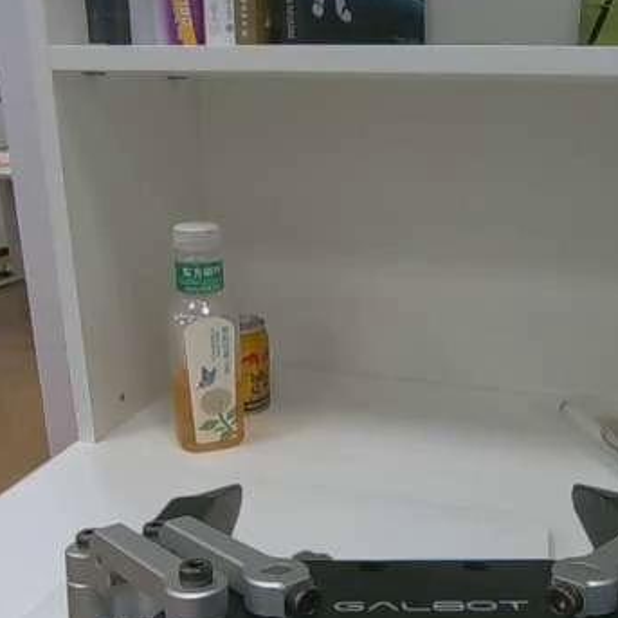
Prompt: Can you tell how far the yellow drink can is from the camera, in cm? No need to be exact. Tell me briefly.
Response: Depth: 71 cm.

